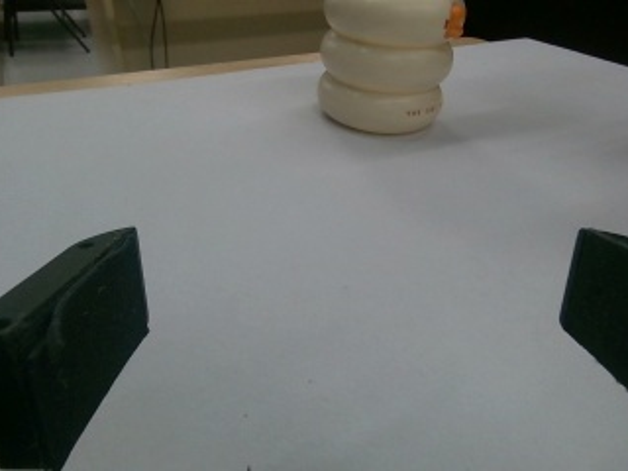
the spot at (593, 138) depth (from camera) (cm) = 36
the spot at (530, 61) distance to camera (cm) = 54
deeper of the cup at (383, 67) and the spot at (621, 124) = spot at (621, 124)
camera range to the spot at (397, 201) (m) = 0.26
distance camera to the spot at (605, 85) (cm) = 49
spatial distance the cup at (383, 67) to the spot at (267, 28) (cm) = 139
